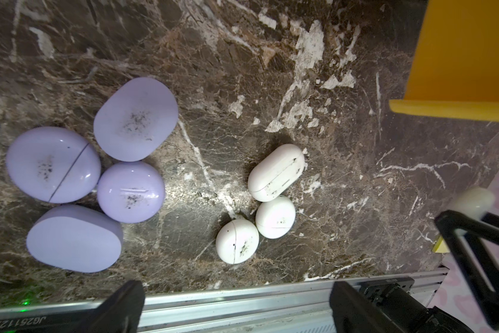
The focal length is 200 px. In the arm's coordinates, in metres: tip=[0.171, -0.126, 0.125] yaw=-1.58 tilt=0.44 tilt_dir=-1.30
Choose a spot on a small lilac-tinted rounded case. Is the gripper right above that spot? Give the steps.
Small lilac-tinted rounded case: at (136, 117)
Where the gripper would land: (187, 194)
Offset right in the image ≈ -0.033 m
Offset up in the image ≈ 0.071 m
Image right, in the arm's axes = (cos(yaw), sin(yaw)) = (cos(-1.58), sin(-1.58)) = (-0.009, -1.000)
Image up, in the arm's axes = (-sin(yaw), cos(yaw)) = (1.000, -0.009)
Move = offset right · image right + offset up · image up = -0.033 · (-0.009, -1.000) + 0.071 · (1.000, -0.009) = (0.071, 0.032) m
New position = tip + move = (0.171, -0.126) + (0.071, 0.032) = (0.242, -0.094) m
Distance to move = √(0.071² + 0.032²) = 0.078 m
Lined up (within 0.02 m)? 0.078 ≥ 0.02, so no
